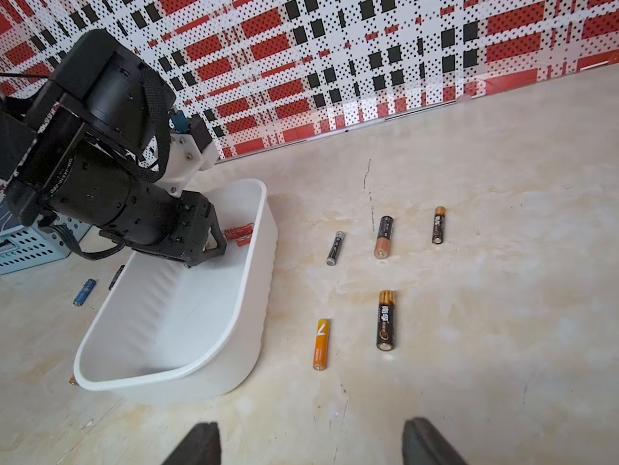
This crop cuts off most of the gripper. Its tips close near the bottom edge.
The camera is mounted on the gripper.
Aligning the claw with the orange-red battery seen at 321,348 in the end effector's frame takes 0.4 inches right and 3.6 inches down.
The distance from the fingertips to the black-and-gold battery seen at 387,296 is 7.9 inches.
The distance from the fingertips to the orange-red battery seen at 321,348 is 6.9 inches.
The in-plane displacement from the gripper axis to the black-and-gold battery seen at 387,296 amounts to 2.7 inches right and 2.4 inches down.
